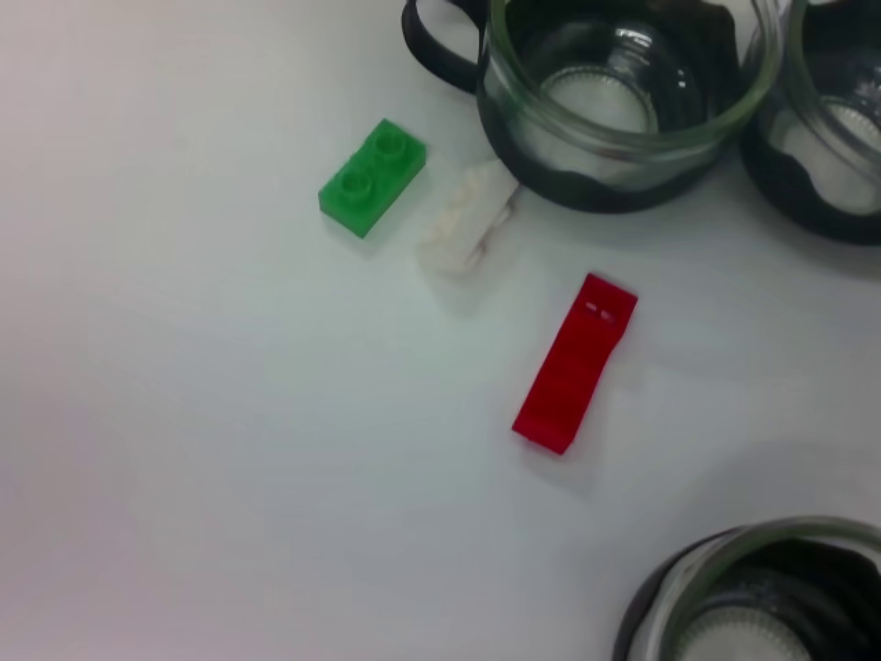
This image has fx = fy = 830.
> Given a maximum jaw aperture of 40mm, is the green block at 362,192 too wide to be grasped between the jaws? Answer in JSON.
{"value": false}
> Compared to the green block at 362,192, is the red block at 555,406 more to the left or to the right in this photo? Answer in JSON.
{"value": "right"}
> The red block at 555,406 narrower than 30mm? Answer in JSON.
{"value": true}
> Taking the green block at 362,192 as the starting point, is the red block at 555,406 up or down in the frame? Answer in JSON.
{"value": "down"}
